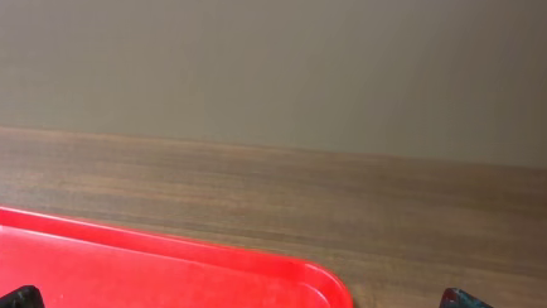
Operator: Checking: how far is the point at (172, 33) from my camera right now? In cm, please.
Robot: It's roughly 57.8 cm from the lens.
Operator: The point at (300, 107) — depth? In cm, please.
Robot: It's 61.4 cm away.
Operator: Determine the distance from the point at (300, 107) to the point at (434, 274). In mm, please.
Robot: Looks like 306 mm.
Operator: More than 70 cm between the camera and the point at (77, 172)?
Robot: No.
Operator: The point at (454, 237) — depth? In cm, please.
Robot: About 45.0 cm.
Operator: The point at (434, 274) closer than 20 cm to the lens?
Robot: No.
